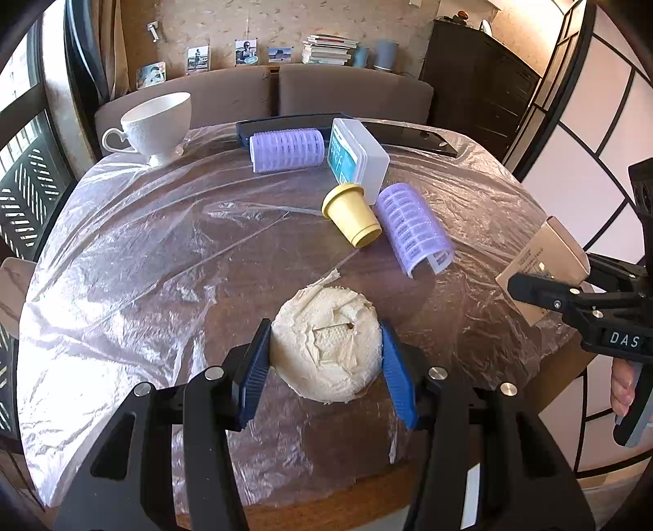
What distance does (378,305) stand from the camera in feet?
0.500

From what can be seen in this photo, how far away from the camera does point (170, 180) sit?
20.0 cm

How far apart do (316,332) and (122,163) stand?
1.037ft

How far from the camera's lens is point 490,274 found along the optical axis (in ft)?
0.586

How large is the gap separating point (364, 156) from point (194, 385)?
17.2 centimetres

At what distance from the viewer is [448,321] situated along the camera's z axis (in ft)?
0.492

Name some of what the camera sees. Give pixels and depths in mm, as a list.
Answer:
- yellow cup (353, 215): 165 mm
- plastic-covered bench (135, 262): 146 mm
- white box (359, 157): 169 mm
- crumpled paper wad (327, 347): 94 mm

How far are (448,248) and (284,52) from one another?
4.602ft

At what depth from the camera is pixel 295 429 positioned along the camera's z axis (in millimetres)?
106

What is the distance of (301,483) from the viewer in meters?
0.088

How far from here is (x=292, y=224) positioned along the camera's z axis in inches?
7.18

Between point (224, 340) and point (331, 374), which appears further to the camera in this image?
point (224, 340)

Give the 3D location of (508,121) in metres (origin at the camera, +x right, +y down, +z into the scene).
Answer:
(1.275, -1.013, 1.167)

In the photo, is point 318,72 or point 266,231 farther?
point 318,72

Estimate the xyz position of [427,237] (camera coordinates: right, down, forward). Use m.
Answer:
(0.066, -0.019, 0.152)

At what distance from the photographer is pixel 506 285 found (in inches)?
5.62

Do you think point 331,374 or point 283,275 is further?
point 283,275

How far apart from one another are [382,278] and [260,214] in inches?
3.97
